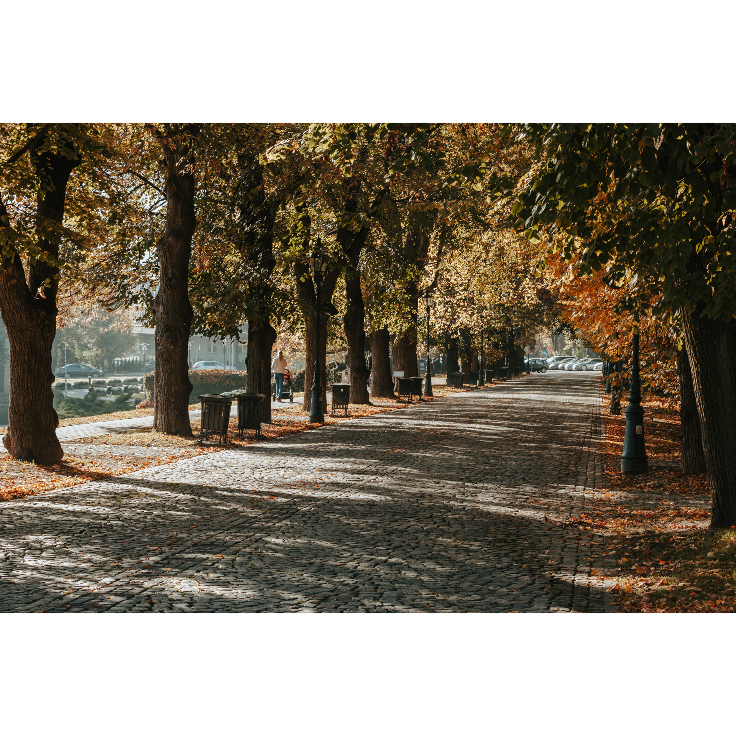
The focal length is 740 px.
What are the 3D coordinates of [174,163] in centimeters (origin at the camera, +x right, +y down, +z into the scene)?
(-389, -412, 1480)

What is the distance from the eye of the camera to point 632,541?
23.4 feet

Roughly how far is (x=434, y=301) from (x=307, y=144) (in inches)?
1082

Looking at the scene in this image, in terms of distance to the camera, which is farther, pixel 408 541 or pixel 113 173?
pixel 113 173

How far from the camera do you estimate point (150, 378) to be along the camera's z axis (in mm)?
36125

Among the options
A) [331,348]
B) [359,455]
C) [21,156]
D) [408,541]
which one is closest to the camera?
[408,541]

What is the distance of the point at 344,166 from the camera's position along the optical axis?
8695 mm

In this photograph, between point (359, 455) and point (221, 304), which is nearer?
point (359, 455)

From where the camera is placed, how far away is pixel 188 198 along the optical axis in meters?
15.2

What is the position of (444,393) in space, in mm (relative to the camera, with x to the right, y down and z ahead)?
(3578, 1211, 34406)

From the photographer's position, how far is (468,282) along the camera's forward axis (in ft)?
109

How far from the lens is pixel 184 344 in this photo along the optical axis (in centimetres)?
1544

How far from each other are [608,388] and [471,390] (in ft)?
28.8

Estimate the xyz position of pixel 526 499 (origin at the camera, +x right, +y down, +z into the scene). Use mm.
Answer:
(2041, 1691, 9445)

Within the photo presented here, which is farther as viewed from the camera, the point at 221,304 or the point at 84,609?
the point at 221,304

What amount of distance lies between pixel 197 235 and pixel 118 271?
7.83 feet

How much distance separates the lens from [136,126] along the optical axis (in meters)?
13.3

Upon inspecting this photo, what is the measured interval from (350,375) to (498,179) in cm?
1807

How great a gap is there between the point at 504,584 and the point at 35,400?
27.7ft

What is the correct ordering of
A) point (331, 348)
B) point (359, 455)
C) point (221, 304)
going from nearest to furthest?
point (359, 455) → point (221, 304) → point (331, 348)

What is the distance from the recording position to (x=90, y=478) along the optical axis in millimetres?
10766

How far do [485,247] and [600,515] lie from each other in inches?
754

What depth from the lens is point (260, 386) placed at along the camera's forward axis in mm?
18547
